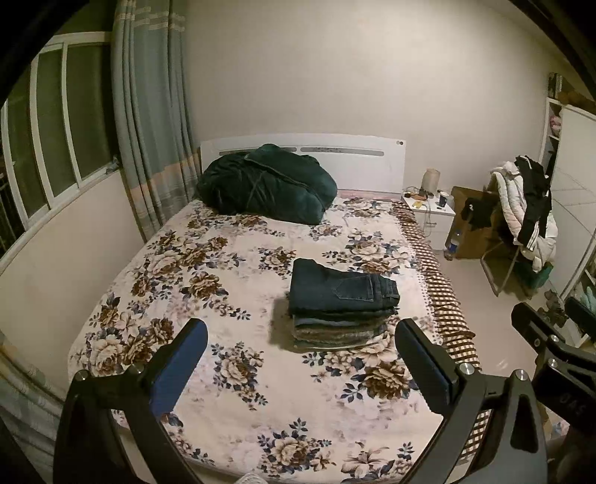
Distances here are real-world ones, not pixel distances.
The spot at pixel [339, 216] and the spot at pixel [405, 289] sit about 66 cm from each other.
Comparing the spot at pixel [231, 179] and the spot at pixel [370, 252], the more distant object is the spot at pixel [231, 179].
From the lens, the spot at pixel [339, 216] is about 137 cm away.
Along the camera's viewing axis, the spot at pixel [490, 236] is 148 cm out.
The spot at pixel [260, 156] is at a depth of 136 cm.
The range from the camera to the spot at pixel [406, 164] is 163 cm.
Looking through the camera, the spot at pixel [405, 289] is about 85 cm away.
